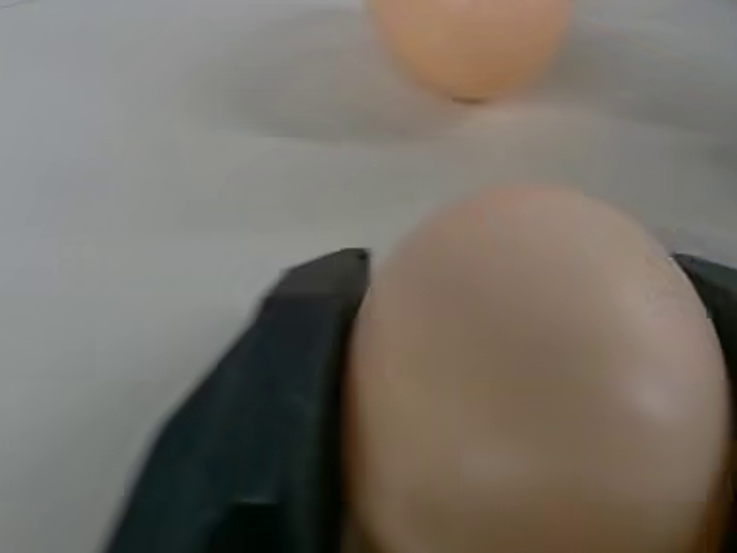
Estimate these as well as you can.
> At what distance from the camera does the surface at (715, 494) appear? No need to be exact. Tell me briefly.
Maybe 7 cm.
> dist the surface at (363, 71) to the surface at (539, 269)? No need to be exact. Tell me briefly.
Roughly 10 cm.
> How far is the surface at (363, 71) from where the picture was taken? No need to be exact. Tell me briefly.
Maybe 16 cm.
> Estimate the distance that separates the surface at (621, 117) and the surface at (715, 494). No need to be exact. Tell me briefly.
Best guess: 9 cm.
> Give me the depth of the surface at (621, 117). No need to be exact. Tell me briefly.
The surface at (621, 117) sits about 14 cm away.
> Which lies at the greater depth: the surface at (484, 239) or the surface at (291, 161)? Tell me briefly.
The farther one is the surface at (291, 161).
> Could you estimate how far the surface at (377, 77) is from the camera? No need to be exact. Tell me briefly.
15 cm or so.
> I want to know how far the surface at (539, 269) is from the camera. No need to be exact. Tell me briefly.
Roughly 7 cm.
